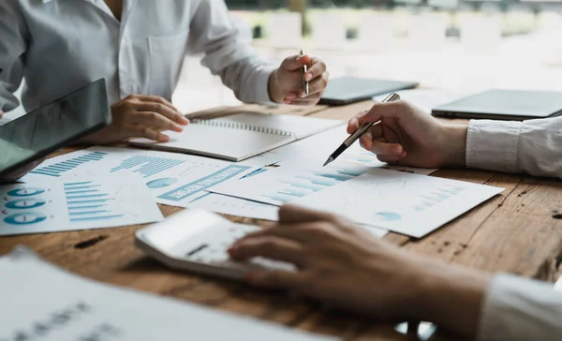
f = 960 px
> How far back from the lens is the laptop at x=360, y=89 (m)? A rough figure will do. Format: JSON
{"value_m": 1.7}
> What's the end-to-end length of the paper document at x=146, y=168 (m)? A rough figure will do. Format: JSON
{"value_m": 0.3}
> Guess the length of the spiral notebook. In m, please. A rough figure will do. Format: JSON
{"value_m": 0.3}
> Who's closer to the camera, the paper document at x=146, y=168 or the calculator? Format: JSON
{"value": "calculator"}
